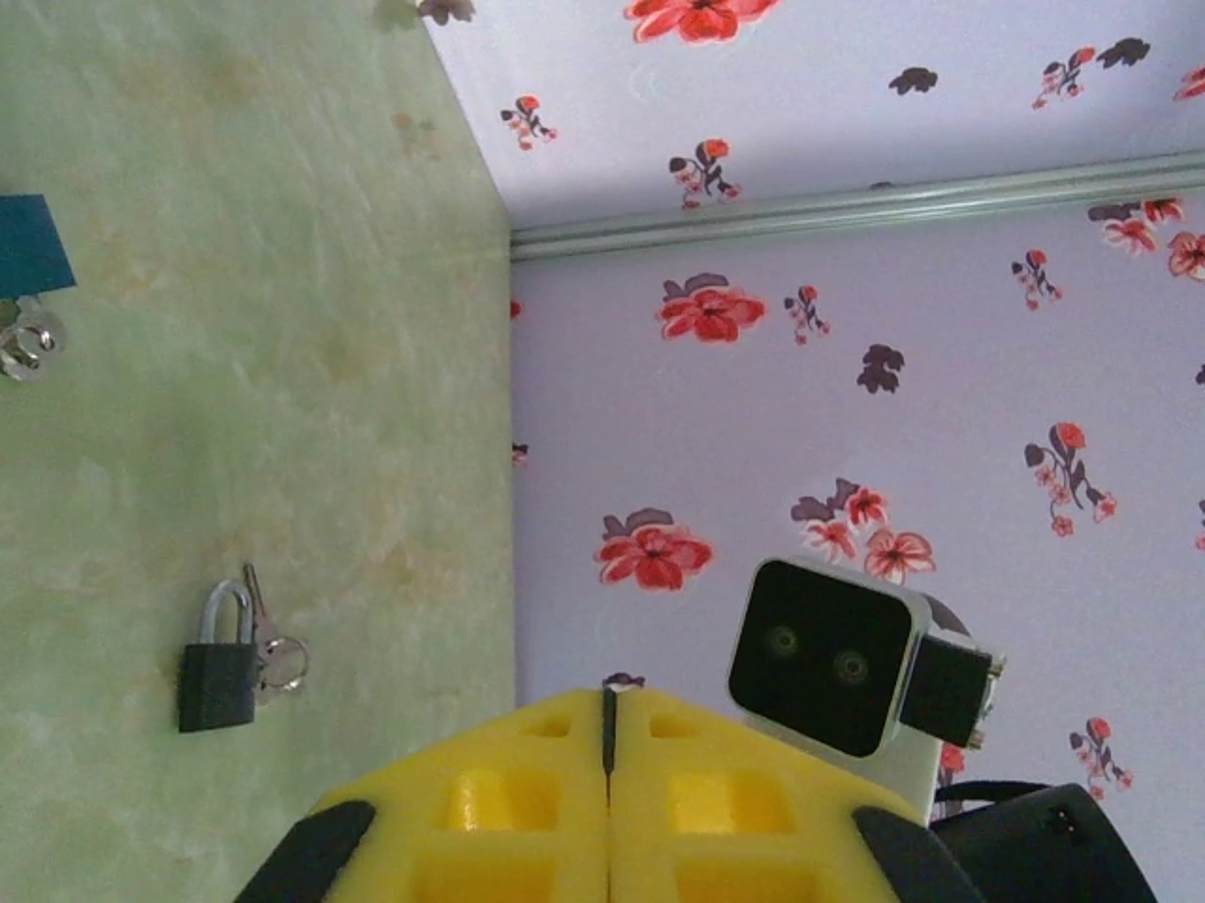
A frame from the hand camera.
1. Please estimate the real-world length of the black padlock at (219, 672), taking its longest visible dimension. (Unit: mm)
47
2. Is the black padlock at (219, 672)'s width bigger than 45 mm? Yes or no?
No
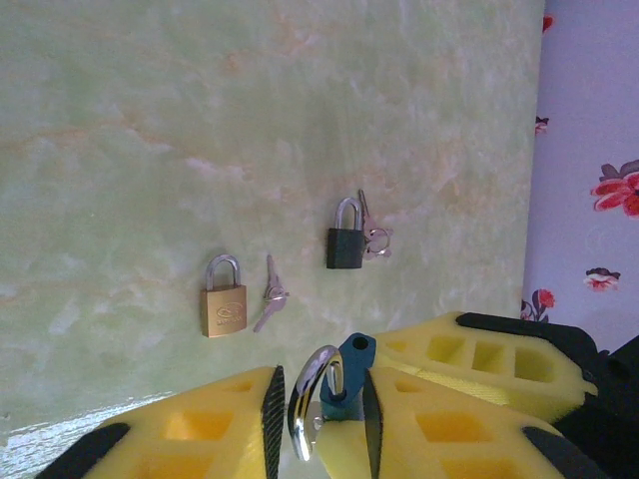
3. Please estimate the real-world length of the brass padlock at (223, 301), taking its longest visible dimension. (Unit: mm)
42
